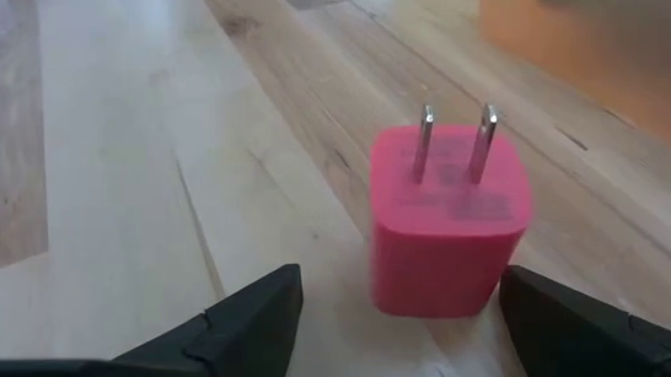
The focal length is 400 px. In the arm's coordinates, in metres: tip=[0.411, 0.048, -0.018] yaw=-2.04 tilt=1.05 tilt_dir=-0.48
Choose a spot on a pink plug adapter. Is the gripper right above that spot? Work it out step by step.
Pink plug adapter: at (447, 219)
Going straight down, the gripper lands at: (403, 280)
Error right in the picture ≈ 0.005 m
Error up in the picture ≈ -0.005 m, after correcting for the viewing angle (in raw pixels, the point is above the landing spot)
Picture right, in the arm's axes = (cos(yaw), sin(yaw)) = (cos(-2.04), sin(-2.04)) = (-0.452, -0.892)
Picture up, in the arm's axes = (-sin(yaw), cos(yaw)) = (0.892, -0.452)
Move = error right × picture right + error up × picture up = 0.005 × (-0.452, -0.892) + (-0.005) × (0.892, -0.452) = (-0.007, -0.002) m
New position = tip + move = (0.411, 0.048) + (-0.007, -0.002) = (0.404, 0.046) m
Distance to move = √((-0.007)² + (-0.002)²) = 0.007 m
Lined up (within 0.02 m)? 0.007 < 0.02, so yes
